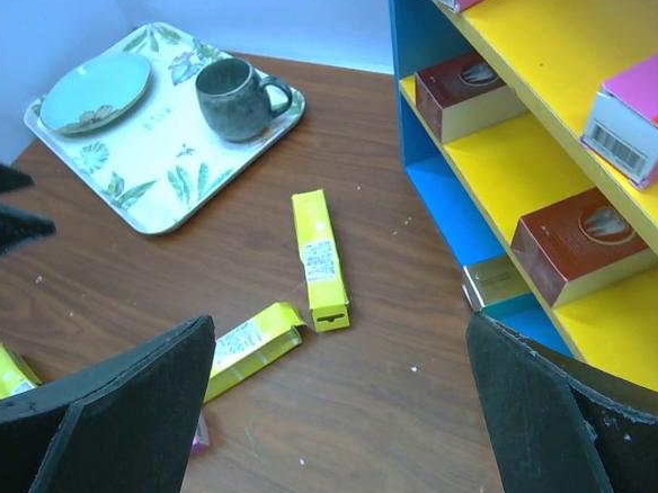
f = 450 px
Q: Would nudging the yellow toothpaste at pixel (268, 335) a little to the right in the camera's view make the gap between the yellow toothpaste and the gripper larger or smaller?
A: smaller
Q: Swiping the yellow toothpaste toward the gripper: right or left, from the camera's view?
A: right
